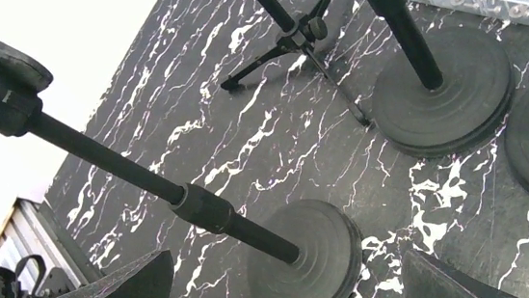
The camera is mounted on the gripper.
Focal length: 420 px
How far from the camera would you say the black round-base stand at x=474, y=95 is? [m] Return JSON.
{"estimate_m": 0.316}
